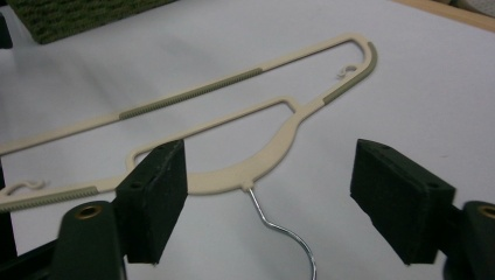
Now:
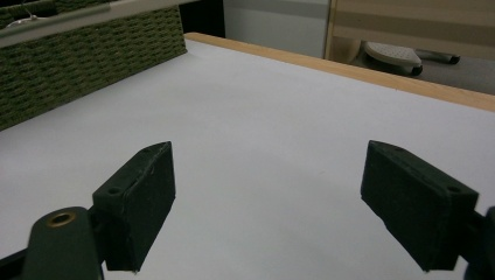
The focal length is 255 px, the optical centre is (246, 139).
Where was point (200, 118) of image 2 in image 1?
[275, 58]
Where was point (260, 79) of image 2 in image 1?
[354, 19]
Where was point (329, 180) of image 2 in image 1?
[460, 170]
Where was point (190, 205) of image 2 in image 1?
[265, 170]
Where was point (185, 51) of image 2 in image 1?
out of view
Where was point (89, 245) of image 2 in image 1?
on the gripper
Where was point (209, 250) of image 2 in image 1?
[290, 235]
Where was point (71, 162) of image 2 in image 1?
[123, 90]
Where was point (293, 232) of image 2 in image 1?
hidden
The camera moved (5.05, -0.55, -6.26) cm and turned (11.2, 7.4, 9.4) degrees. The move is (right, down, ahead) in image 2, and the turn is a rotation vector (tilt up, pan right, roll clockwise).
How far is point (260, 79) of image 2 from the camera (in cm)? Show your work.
Same point in image 1: (354, 19)
Lens distortion: small
With the camera's turn undone = (354, 19) rotated by (-11.2, -7.4, -9.4) degrees = (296, 67)
Shift in x = 296 - 260 = 36 px
Pixels from centre = 296 - 246 = 50 px
Depth = (focal length · move right - pixels from centre · move ahead) / shift = (255 · 5.05 - 50 · (-6.26)) / 36 = (1287.75 - (-313)) / 36 = 1600.75 / 36 = 44.5 cm
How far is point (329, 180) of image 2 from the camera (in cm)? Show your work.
Same point in image 1: (460, 170)
Lens distortion: small
With the camera's turn undone = (460, 170) rotated by (-11.2, -7.4, -9.4) degrees = (420, 186)
Shift in x = 420 - 329 = 91 px
Pixels from centre = 420 - 246 = 174 px
Depth = (focal length · move right - pixels from centre · move ahead) / shift = (255 · 5.05 - 174 · (-6.26)) / 91 = (1287.75 - (-1089.24)) / 91 = 2376.99 / 91 = 26.1 cm
